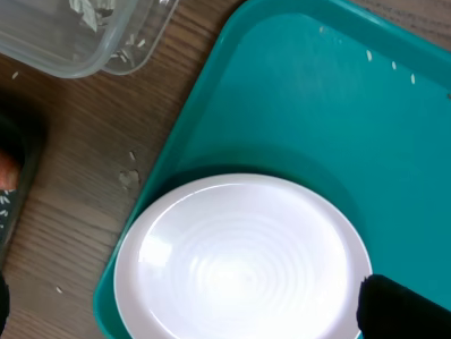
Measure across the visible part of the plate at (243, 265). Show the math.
Actual span ≈ 18.7 cm
Edge pixels: (116, 268), (371, 268)
Apparent span = 371 − 116 = 255 px
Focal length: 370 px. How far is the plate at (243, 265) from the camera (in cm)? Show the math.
Distance = focal length × actual span ÷ apparent span = 370 × 18.7 ÷ 255 = 27.1 cm
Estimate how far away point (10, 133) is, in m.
0.265
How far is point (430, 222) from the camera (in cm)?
26.5
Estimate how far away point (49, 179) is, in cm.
28.2
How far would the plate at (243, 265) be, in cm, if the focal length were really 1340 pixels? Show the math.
Distance = focal length × actual span ÷ apparent span = 1340 × 18.7 ÷ 255 = 98.3 cm
